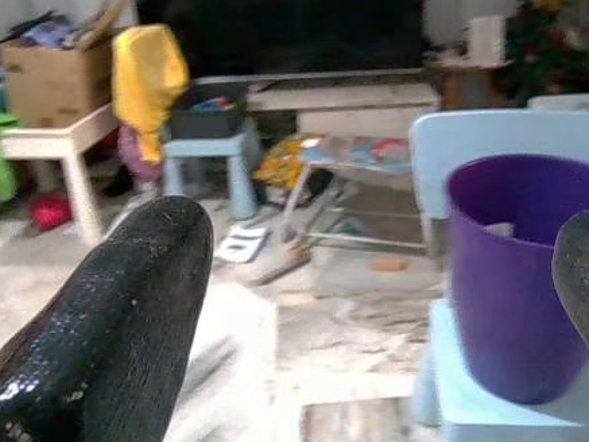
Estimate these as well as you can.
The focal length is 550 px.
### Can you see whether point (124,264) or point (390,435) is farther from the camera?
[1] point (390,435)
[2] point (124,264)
1

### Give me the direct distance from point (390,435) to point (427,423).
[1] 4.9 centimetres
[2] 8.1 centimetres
2

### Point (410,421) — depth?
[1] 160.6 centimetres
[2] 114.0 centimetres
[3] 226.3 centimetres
2

